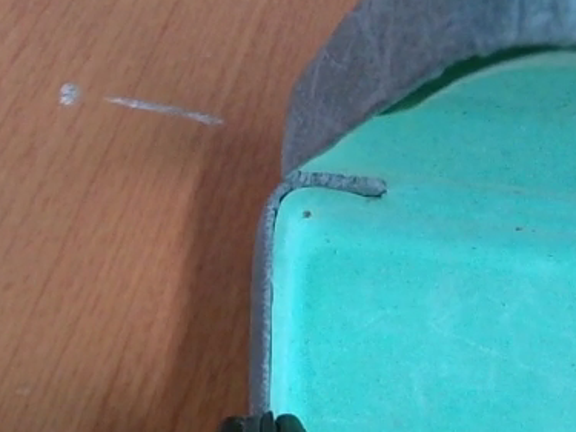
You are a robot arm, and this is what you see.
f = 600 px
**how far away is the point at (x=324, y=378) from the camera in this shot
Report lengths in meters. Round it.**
0.11

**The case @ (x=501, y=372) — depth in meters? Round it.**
0.12

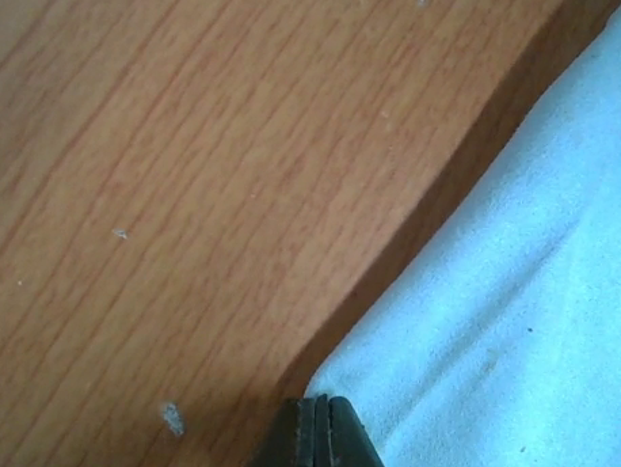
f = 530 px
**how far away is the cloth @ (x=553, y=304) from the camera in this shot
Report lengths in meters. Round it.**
0.10

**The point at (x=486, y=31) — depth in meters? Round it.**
0.11

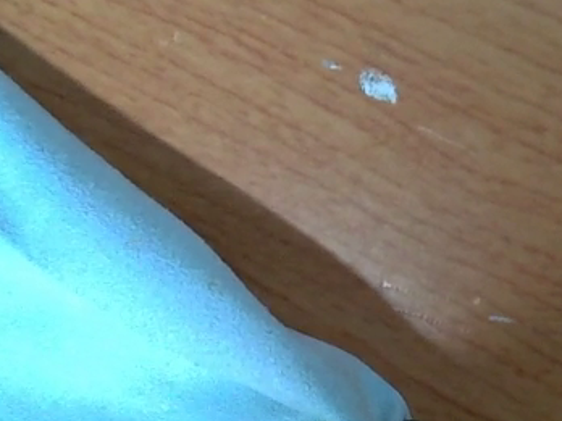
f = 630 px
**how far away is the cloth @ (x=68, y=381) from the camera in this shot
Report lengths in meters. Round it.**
0.12

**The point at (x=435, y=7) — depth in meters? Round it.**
0.08

